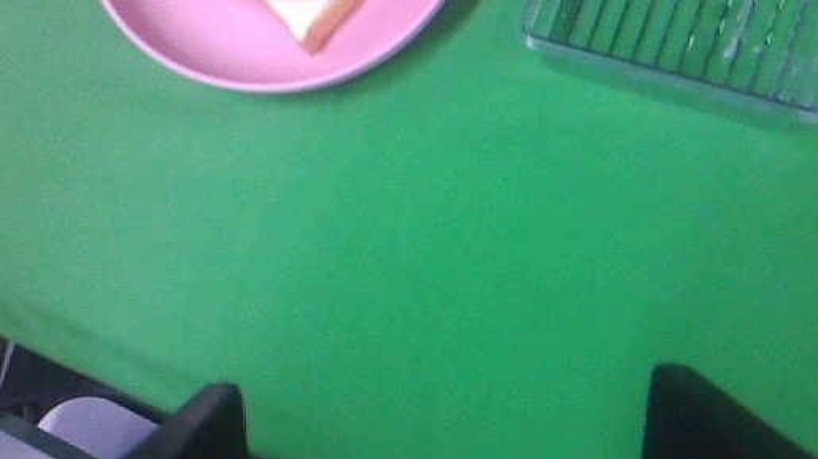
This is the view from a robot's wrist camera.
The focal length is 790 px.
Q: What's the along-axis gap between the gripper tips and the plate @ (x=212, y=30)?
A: ~32.4 centimeters.
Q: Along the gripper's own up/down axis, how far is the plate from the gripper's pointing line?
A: Up by 1.9 centimeters.
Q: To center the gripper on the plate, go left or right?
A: Left.
